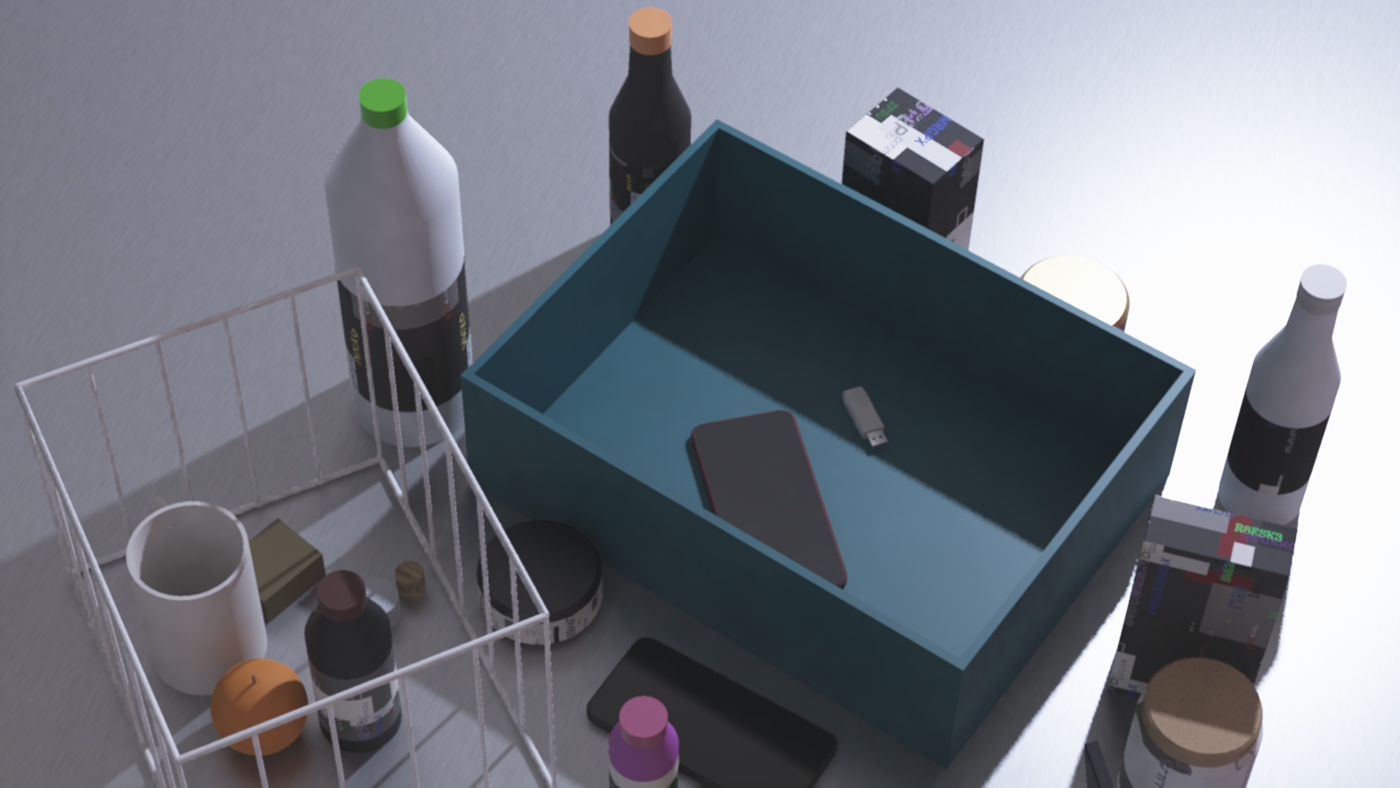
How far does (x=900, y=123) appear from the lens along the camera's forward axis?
1.971m

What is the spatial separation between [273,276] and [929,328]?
1.621 ft

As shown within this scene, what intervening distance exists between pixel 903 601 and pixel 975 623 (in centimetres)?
5.2

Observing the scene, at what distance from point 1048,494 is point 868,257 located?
0.713 feet

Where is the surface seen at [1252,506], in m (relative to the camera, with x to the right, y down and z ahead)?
(0.386, 0.079, 1.893)

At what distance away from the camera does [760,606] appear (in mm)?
1788

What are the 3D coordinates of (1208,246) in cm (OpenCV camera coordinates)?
(38.9, -11.3, 207.5)

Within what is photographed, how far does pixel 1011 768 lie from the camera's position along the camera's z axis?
1.783 meters

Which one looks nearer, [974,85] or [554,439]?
[554,439]

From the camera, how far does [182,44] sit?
219.3 cm

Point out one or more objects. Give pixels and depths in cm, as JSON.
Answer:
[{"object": "bottle", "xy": [400, 264], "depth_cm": 178.8}]

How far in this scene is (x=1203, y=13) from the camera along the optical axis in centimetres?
223.6

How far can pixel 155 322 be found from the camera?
2010 mm

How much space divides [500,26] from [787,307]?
37.8 cm

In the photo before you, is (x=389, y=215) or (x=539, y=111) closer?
(x=389, y=215)

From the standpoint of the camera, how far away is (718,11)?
7.309 feet

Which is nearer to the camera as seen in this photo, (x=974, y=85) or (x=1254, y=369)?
(x=1254, y=369)

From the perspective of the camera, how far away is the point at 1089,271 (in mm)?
2010
